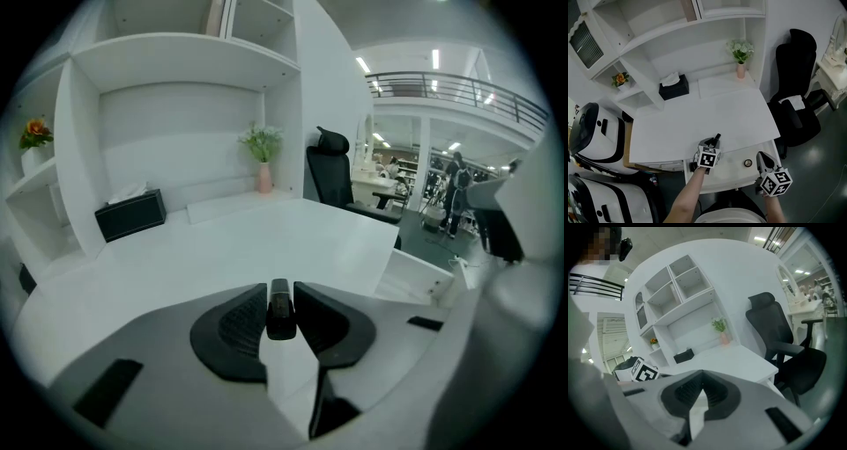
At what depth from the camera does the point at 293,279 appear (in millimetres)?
169

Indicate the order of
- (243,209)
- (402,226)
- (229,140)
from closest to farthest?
(243,209) → (229,140) → (402,226)

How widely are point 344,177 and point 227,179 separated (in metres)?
0.84

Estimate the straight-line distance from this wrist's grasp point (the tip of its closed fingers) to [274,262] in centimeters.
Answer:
9.2

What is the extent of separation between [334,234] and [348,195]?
0.86 meters

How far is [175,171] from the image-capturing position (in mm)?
398

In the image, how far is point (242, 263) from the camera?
7.72 inches

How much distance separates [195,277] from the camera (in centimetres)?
16.4

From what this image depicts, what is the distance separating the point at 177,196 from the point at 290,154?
473 millimetres

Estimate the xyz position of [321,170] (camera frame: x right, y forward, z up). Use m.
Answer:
(0.252, 0.764, 0.319)

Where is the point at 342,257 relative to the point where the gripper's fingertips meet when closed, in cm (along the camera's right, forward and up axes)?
(9.3, 9.4, -0.7)

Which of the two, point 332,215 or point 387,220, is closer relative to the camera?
point 332,215

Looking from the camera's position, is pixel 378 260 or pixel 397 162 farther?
pixel 397 162

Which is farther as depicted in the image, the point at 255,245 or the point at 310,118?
the point at 310,118

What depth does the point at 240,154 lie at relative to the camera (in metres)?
0.54

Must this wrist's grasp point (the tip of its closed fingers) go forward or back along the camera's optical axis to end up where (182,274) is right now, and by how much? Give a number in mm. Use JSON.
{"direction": "forward", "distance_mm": 56}

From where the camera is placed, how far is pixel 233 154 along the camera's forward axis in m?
0.52

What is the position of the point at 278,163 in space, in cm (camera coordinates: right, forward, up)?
(-0.9, 56.9, 26.2)

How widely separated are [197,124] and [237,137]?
173 millimetres

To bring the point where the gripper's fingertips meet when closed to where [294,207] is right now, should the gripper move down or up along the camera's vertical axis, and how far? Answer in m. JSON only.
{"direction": "up", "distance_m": 0.100}

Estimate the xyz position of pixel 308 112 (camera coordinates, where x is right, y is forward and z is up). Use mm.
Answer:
(165, 667, 675)

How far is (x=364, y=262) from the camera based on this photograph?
18.8 centimetres

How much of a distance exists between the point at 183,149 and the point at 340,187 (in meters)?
0.95

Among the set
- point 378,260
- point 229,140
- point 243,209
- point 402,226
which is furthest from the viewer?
point 402,226

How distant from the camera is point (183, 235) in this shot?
0.887 feet

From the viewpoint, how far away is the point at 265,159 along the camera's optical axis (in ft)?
1.69

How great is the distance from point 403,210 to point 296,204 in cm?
360.3
